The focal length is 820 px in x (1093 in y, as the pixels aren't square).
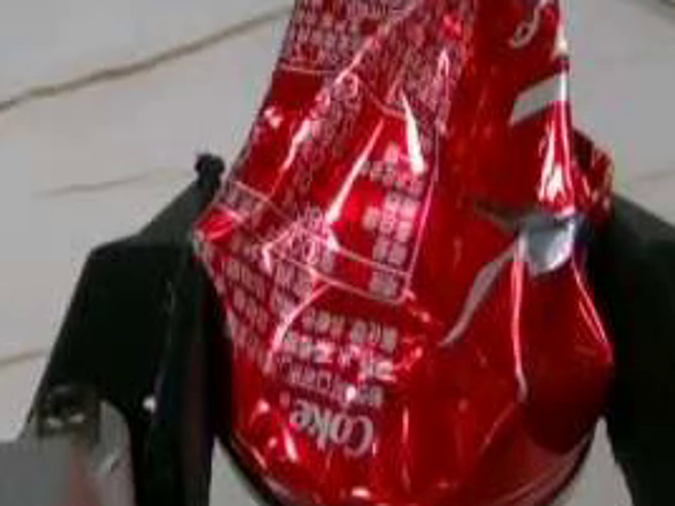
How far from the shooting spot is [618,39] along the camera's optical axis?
269mm

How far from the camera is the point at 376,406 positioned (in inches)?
4.12

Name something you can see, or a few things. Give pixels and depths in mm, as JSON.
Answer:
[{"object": "crushed red can", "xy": [424, 96], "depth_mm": 108}]

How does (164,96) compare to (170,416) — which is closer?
(170,416)

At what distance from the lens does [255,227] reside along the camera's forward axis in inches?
4.41

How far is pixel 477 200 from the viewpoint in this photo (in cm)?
10.7

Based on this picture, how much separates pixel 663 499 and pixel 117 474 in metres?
0.069

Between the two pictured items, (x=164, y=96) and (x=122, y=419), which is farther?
(x=164, y=96)

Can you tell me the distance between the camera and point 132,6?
320 mm

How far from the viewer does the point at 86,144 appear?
27.8cm

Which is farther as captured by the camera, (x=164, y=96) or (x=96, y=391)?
(x=164, y=96)

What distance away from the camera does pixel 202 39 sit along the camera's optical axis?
30.1 cm

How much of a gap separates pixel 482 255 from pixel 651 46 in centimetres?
18.7

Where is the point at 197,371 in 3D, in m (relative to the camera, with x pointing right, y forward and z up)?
(-0.018, 0.105, -0.011)

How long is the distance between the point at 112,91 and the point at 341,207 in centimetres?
20.5

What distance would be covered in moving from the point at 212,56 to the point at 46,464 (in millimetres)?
226

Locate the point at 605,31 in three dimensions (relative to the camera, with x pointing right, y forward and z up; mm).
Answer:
(88, 272, 55)

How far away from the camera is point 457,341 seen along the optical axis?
0.105 m
